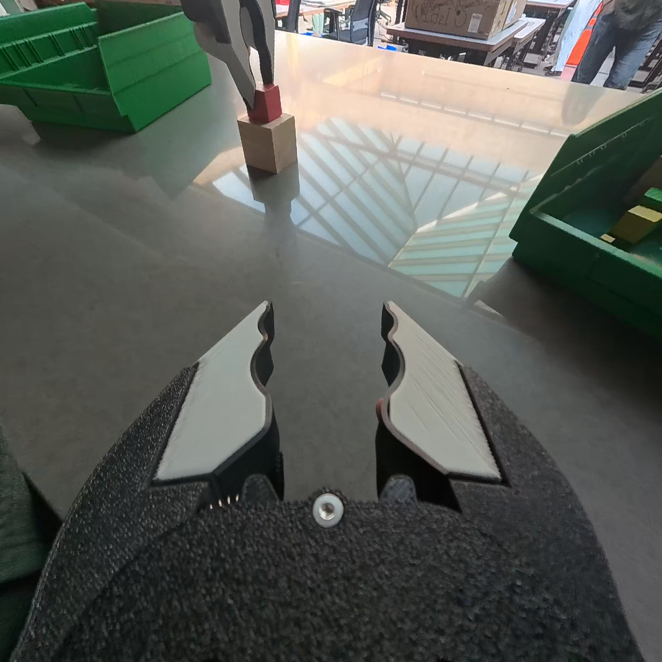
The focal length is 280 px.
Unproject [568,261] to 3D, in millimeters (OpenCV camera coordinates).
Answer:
(197, -58, 230)

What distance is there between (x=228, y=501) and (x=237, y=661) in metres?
0.033

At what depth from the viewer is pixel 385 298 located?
0.242 meters

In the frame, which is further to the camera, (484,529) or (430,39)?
(430,39)

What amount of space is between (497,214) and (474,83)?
513 millimetres

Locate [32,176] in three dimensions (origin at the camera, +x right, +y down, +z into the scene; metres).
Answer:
(-0.371, -0.192, 0.345)

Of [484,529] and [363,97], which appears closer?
[484,529]

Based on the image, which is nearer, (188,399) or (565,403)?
(188,399)

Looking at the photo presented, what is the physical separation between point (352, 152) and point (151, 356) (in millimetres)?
378

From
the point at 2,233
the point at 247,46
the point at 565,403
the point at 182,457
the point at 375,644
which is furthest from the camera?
the point at 247,46

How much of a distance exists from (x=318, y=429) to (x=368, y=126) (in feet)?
1.629

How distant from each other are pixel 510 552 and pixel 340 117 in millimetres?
593

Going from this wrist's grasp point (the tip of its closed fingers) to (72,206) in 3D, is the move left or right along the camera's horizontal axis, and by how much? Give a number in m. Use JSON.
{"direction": "left", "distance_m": 0.289}

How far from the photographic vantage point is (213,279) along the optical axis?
9.85 inches

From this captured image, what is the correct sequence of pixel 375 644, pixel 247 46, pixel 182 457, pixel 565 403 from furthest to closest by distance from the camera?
pixel 247 46 > pixel 565 403 > pixel 182 457 > pixel 375 644

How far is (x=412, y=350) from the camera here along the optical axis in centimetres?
9.9

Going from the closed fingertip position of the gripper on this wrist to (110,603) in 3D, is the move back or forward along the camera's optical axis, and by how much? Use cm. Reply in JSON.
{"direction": "back", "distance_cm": 11.2}

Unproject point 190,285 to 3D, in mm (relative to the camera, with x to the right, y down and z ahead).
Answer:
(-124, -40, 245)

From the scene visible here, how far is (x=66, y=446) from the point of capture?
0.548 feet

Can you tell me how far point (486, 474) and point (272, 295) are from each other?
0.684 feet

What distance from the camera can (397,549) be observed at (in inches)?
1.84

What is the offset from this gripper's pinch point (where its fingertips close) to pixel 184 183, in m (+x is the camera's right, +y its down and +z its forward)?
(-0.181, -0.168, 0.191)

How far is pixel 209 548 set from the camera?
4.7 cm

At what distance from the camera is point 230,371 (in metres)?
0.089

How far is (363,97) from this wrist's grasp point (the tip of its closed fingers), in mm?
590

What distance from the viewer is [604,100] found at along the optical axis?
559mm

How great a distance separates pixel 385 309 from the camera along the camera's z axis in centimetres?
12.9
